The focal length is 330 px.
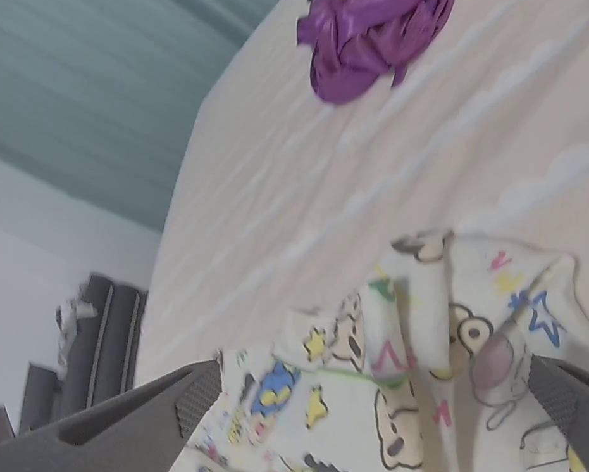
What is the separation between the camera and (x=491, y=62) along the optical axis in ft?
0.572

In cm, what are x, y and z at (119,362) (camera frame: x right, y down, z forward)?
(-104.9, 74.5, 183.6)

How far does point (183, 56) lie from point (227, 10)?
33.0 centimetres

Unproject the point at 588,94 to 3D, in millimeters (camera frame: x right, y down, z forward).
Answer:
(146, -71, 113)

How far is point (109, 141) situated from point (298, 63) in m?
1.785

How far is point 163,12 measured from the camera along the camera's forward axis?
1291mm

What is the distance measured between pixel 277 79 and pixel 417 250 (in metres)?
0.515

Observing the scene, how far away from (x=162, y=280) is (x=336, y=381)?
2.098 feet

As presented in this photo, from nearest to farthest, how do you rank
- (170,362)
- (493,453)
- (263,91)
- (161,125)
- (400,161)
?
1. (493,453)
2. (400,161)
3. (170,362)
4. (263,91)
5. (161,125)

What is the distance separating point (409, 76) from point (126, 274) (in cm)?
230.7

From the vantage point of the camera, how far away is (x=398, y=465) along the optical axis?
11.7 cm

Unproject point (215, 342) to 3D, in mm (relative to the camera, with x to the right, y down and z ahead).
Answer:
(-93, 122, 377)

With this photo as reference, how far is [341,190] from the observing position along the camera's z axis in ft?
0.890

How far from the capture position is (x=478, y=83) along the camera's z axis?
0.180 m

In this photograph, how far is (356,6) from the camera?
24.6 cm

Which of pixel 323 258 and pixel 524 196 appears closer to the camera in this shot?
pixel 524 196

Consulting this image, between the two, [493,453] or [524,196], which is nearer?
[493,453]

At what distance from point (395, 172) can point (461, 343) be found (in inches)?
5.37

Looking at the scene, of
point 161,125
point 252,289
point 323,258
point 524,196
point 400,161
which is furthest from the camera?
point 161,125

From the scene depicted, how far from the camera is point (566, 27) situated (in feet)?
0.421

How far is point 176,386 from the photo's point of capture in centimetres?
8.0

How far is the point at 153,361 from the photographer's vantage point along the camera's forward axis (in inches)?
23.12

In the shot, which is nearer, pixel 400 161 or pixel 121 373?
pixel 400 161
